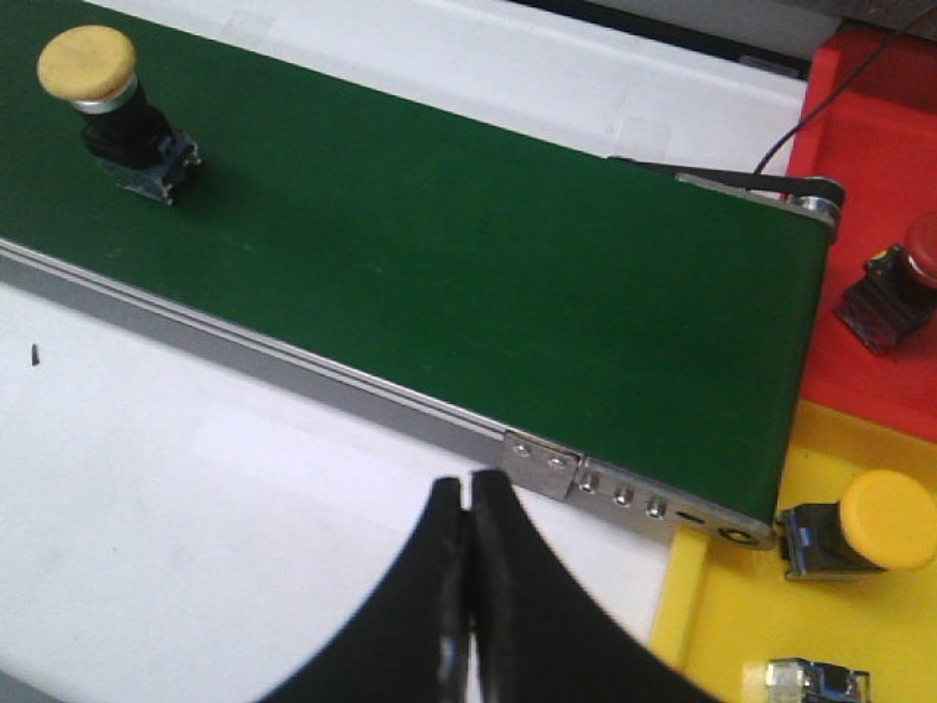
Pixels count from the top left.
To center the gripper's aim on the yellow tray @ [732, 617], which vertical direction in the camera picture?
down
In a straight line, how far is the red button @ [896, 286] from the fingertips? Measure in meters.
0.312 m
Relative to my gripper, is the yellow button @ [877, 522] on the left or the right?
right
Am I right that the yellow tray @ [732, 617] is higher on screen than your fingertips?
no
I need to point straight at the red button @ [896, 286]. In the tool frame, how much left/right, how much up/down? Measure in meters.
right 0.206 m and down 0.029 m
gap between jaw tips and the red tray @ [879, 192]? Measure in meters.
0.407 m
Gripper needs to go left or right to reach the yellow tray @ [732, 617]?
right
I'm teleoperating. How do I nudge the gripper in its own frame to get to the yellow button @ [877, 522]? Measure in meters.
right 0.152 m, down 0.089 m and forward 0.128 m
